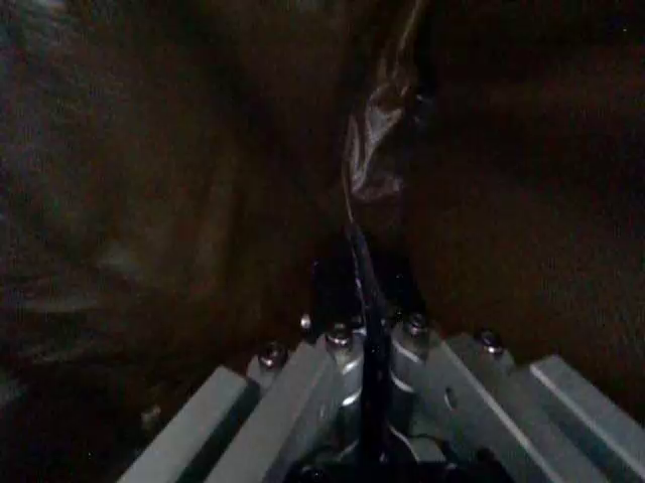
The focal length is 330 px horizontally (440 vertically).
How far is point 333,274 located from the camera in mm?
120
